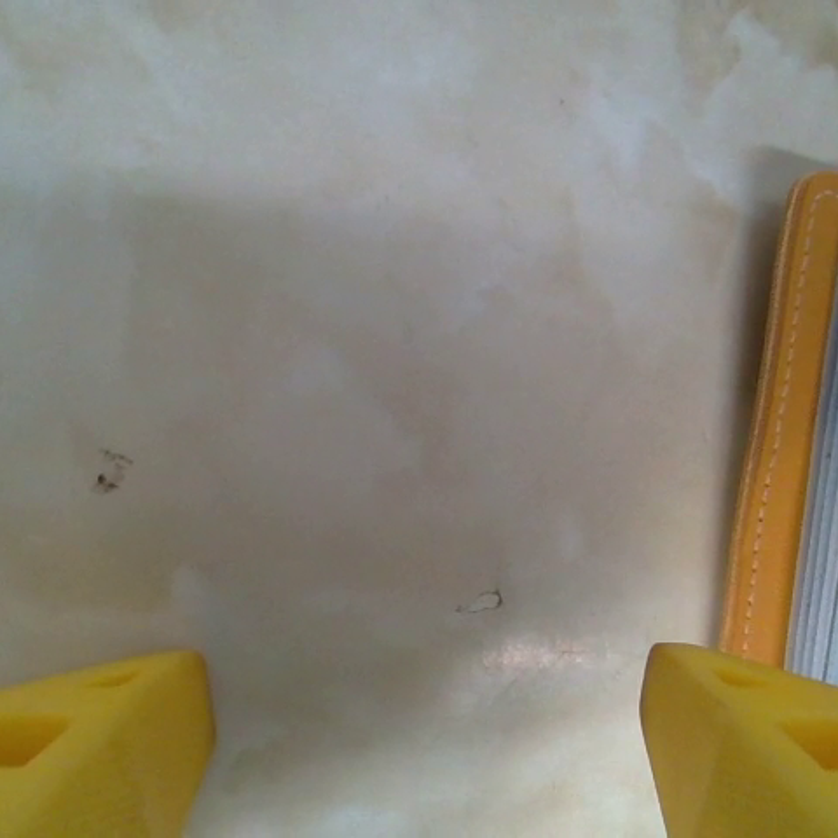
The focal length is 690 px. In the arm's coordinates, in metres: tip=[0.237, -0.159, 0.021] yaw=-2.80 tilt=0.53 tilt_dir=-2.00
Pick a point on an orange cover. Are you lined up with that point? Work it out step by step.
Orange cover: pixel (826, 196)
Where the gripper would land: (399, 649)
Error right in the picture: about 0.068 m
Error up in the picture: about 0.069 m
Picture right, in the arm's axes = (cos(yaw), sin(yaw)) = (cos(-2.80), sin(-2.80)) = (-0.942, -0.335)
Picture up, in the arm's axes = (-sin(yaw), cos(yaw)) = (0.335, -0.942)
Move = error right * picture right + error up * picture up = 0.068 * (-0.942, -0.335) + 0.069 * (0.335, -0.942) = (-0.041, -0.088) m
Goal = tip + move = (0.237, -0.159) + (-0.041, -0.088) = (0.196, -0.247) m
Length of the move = sqrt((-0.041)^2 + (-0.088)^2) = 0.097 m
Lined up (within 0.02 m)? 0.097 >= 0.02, so no
